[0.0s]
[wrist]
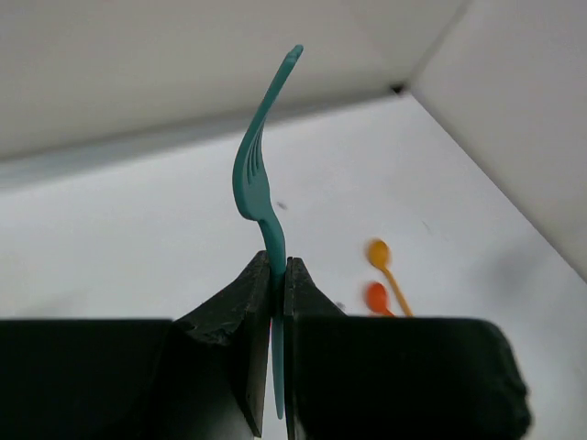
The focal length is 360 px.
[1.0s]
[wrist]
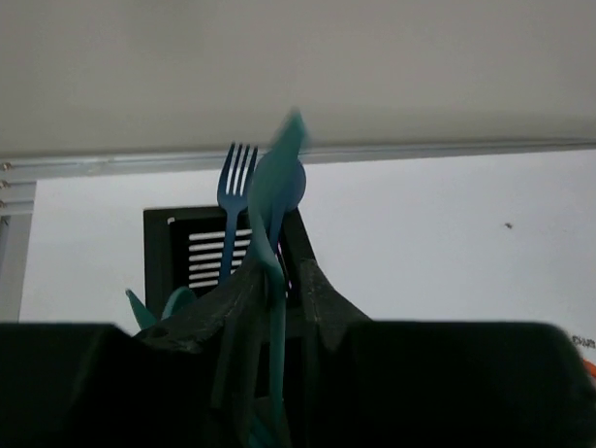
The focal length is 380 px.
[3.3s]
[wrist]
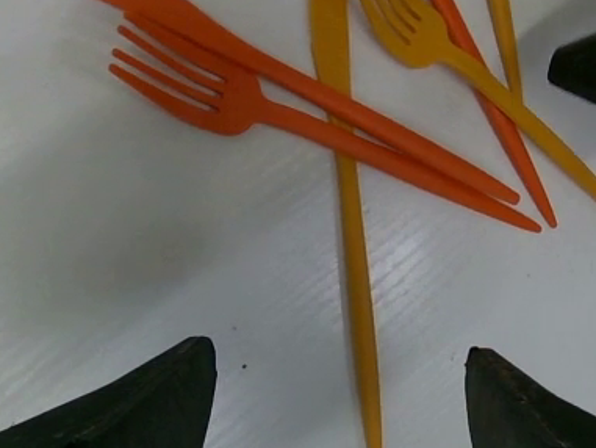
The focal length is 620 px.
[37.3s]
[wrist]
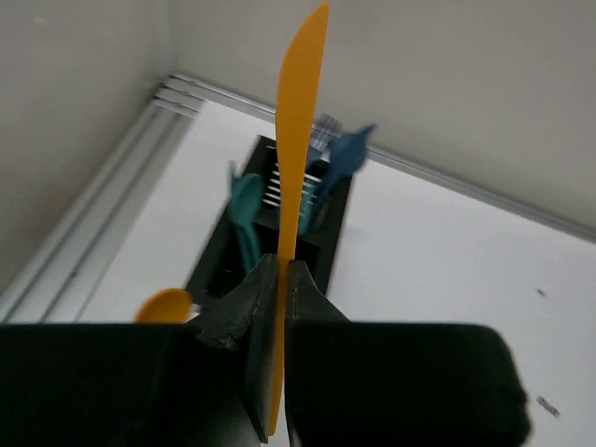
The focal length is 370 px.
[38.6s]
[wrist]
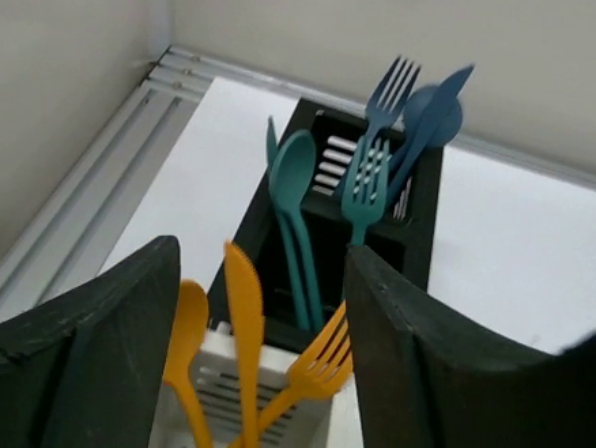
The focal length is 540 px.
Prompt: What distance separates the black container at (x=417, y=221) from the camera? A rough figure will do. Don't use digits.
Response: Three hundred seventeen millimetres

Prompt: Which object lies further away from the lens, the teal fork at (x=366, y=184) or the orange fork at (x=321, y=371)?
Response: The teal fork

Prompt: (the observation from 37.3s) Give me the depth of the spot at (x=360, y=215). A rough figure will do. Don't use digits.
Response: Five hundred twenty-five millimetres

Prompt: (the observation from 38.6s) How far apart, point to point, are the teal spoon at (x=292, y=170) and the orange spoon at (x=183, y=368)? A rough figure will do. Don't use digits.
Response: One hundred seventeen millimetres

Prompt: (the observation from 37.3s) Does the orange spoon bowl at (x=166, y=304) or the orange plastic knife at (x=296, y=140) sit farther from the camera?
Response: The orange spoon bowl

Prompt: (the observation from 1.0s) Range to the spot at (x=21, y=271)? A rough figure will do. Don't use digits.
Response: Three hundred forty-five millimetres

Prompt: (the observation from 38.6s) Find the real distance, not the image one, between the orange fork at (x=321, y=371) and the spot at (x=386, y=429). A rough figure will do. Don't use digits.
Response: One hundred thirty-eight millimetres

